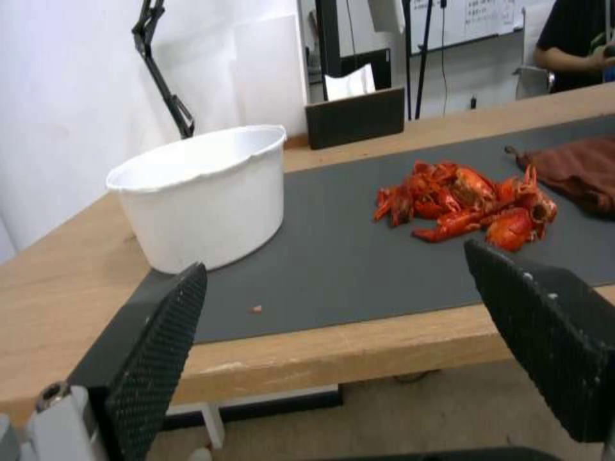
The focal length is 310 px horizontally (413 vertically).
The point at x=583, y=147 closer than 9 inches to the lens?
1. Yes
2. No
2. No
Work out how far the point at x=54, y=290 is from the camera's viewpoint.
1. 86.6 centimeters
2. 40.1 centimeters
2. 40.1 centimeters
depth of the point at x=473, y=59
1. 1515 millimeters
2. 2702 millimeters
2. 2702 millimeters
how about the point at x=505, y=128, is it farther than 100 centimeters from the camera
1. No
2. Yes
1. No
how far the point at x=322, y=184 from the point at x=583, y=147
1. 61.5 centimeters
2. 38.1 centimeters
2. 38.1 centimeters
